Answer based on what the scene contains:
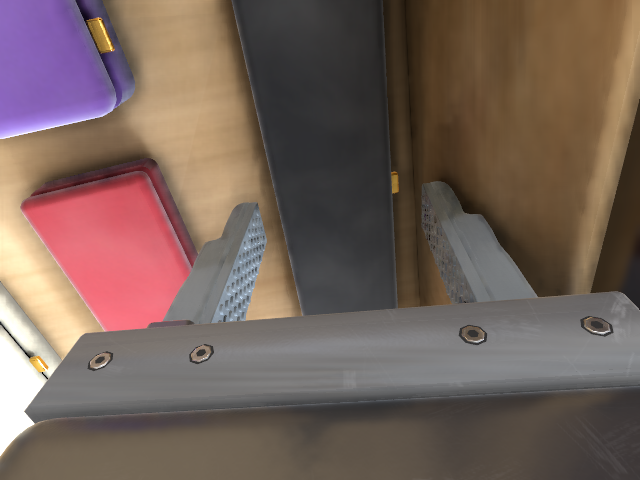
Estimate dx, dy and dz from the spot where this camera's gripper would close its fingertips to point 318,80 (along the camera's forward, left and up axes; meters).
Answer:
(-0.021, 0.009, 0.048)

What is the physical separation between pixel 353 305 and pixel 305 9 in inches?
5.30

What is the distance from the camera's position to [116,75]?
135 millimetres

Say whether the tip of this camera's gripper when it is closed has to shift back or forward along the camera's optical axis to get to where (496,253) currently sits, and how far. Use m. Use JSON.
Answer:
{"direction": "back", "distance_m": 0.055}

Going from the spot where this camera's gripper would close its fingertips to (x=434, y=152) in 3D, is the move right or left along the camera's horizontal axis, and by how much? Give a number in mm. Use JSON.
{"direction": "right", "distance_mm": 39}

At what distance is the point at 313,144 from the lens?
155mm

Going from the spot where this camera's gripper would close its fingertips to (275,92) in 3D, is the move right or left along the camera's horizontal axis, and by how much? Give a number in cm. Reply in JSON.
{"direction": "left", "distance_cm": 2.5}

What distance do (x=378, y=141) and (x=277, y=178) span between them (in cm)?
4.4

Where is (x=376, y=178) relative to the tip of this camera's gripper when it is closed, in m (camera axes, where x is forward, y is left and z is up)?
(0.003, -0.016, 0.015)

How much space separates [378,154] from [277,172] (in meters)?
0.04

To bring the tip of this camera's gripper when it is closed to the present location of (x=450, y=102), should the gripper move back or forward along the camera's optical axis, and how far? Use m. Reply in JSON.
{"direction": "back", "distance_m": 0.029}

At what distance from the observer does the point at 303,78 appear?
14.2cm

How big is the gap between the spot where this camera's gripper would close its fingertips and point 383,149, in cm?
3.2

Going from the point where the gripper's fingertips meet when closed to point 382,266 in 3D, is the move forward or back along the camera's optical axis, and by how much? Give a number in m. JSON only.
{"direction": "forward", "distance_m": 0.028}

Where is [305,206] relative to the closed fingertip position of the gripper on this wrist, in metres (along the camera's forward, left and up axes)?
(0.005, 0.015, 0.003)

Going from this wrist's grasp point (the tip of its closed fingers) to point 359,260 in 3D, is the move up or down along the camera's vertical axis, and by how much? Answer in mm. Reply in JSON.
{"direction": "down", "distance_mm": 21}

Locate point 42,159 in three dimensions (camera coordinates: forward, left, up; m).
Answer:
(0.166, 0.120, 0.035)

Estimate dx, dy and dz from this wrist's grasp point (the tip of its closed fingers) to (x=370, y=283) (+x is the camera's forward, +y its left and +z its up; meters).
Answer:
(0.032, -0.017, -0.033)

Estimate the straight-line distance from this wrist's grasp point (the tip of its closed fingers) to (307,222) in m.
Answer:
0.02

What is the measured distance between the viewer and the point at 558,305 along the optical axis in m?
0.07
